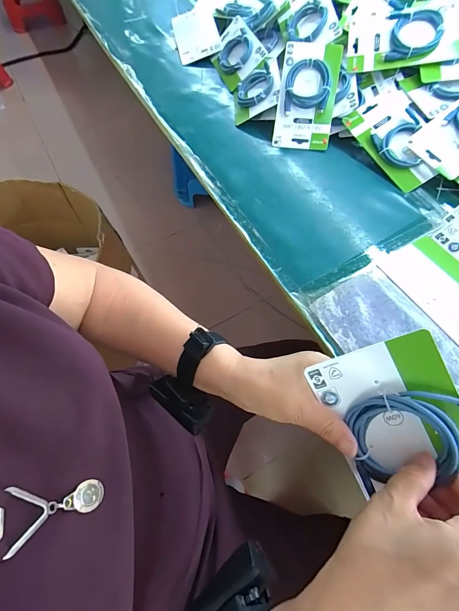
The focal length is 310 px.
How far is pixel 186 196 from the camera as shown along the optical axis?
1.42m

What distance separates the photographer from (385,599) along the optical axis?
0.18 meters

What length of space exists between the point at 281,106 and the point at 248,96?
10.3cm

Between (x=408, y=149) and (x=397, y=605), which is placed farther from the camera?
(x=408, y=149)

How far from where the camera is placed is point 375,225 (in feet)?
1.56

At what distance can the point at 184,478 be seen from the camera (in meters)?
0.37

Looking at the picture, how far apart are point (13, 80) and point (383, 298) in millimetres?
2696

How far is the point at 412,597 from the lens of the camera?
181mm

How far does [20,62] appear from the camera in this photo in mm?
2051

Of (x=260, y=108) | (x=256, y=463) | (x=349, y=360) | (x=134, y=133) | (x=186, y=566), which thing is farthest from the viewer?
(x=134, y=133)

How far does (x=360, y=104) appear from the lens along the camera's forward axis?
1.798 ft

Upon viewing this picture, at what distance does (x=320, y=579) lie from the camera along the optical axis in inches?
8.03

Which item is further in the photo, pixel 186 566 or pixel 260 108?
pixel 260 108

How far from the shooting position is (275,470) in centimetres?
96.1

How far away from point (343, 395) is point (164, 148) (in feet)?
6.13

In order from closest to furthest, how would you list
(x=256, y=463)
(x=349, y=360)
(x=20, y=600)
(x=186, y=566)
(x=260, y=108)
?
(x=20, y=600) → (x=349, y=360) → (x=186, y=566) → (x=260, y=108) → (x=256, y=463)

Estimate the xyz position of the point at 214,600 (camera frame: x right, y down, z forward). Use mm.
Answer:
(-11, 224, 235)

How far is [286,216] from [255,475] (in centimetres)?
81.1

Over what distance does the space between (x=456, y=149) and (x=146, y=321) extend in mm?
540

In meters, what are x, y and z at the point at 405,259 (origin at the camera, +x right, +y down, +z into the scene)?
(0.253, -0.067, 0.446)

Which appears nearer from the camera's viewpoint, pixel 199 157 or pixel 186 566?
pixel 186 566

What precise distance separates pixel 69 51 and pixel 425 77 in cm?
231.9

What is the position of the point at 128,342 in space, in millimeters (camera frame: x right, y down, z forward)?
(-106, 39, 328)
